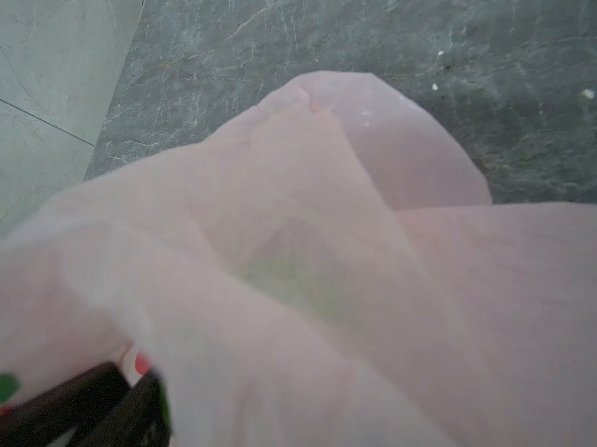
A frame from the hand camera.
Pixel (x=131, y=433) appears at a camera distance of 0.06 meters.
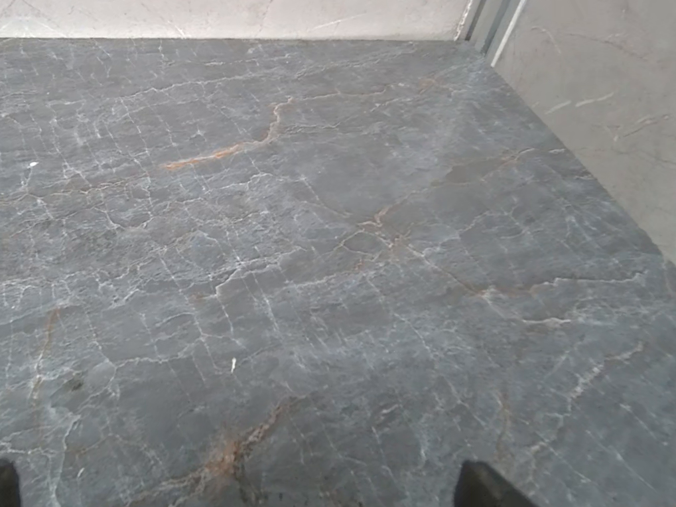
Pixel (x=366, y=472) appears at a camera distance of 0.19 meters.
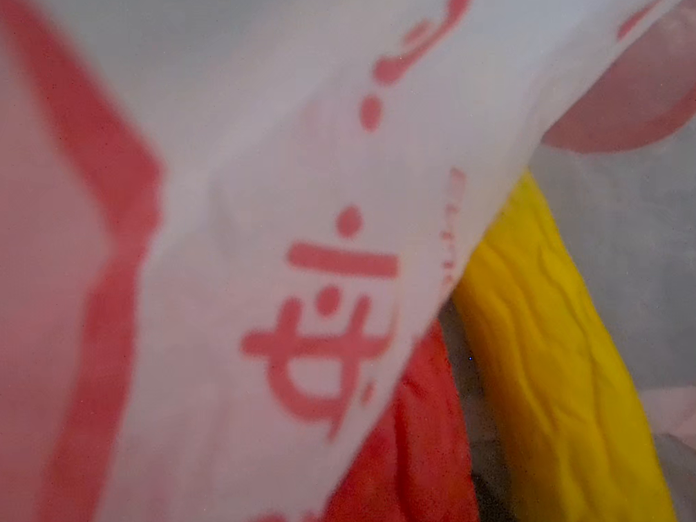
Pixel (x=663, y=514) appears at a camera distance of 0.09 meters.
